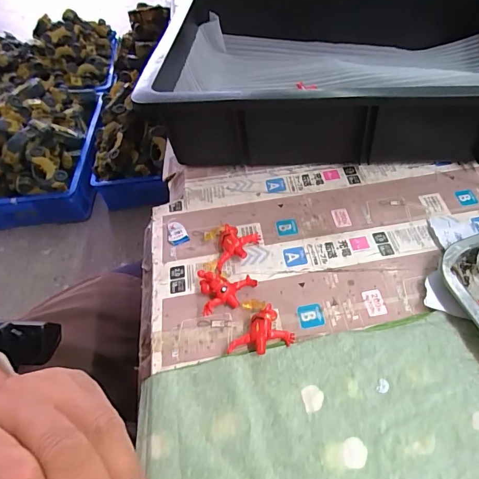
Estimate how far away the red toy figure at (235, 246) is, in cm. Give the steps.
Endpoints: (222, 226), (221, 273)
Actual size ≈ 4.3 cm
Size in the image = √((222 − 221)² + (273 − 226)²) = 47 px
Focal length ≈ 370 px
Depth = focal length × actual size ÷ size in the image = 370 × 4.3 ÷ 47 = 33.9 cm
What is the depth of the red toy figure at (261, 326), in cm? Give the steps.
Endpoints: (227, 353), (277, 314)
Actual size ≈ 4.9 cm
Size in the image = √((277 − 227)² + (353 − 314)²) = 63 px
Depth = focal length × actual size ÷ size in the image = 370 × 4.9 ÷ 63 = 28.8 cm
